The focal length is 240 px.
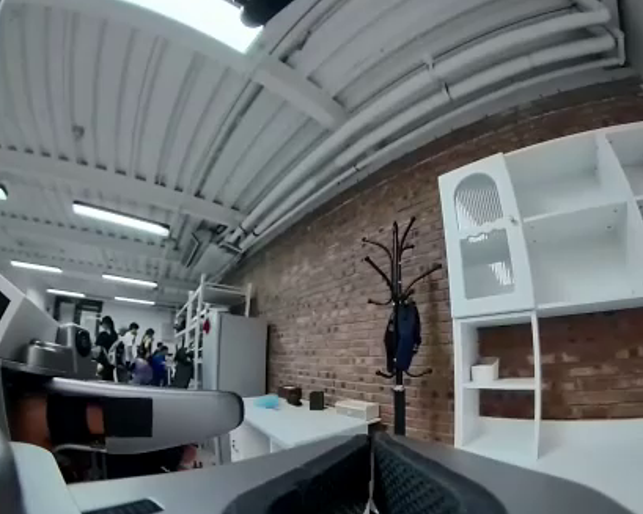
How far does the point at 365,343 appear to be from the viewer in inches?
59.27

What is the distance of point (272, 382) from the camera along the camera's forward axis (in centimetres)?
232.1

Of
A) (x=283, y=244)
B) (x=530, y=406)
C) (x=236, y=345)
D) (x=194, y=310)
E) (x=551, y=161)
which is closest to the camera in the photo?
(x=530, y=406)

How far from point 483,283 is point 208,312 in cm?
269.7

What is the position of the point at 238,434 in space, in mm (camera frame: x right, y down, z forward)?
(-703, 1303, 1500)

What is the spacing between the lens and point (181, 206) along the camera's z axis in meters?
2.957

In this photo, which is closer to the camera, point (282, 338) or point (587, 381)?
point (587, 381)

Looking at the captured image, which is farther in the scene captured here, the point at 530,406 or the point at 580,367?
the point at 530,406

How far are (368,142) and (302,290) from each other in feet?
4.553

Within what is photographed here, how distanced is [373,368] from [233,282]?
3350 millimetres

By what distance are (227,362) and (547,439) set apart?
251.2 centimetres

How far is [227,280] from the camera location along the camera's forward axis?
14.783 feet

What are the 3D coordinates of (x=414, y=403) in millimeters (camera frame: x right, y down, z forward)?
(500, 798, 1083)

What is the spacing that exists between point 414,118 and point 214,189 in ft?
7.937

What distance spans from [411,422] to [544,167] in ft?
4.805

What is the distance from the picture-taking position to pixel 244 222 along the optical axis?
2832 mm

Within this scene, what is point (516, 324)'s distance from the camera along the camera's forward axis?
81.5cm

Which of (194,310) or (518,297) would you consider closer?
(518,297)

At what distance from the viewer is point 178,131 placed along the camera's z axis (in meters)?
2.136

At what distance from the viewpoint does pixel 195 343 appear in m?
2.582

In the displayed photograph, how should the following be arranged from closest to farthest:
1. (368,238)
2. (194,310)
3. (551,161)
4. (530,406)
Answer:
(530,406) < (551,161) < (368,238) < (194,310)

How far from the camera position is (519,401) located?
2.234 feet

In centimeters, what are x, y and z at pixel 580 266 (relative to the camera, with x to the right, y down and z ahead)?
(102.3, -3.2, 63.6)
